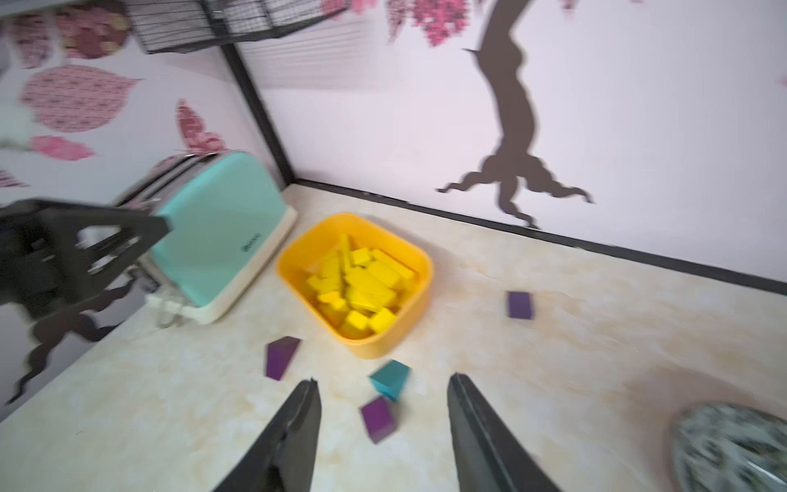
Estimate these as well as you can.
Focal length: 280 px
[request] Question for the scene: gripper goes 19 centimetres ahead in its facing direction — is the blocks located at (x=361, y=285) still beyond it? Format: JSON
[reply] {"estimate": true}
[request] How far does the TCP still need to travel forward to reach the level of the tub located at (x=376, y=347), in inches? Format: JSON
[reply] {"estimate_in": 7}
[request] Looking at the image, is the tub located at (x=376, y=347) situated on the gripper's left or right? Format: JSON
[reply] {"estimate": "left"}
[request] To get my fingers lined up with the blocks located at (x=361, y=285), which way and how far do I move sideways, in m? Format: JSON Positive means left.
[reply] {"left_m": 0.04}
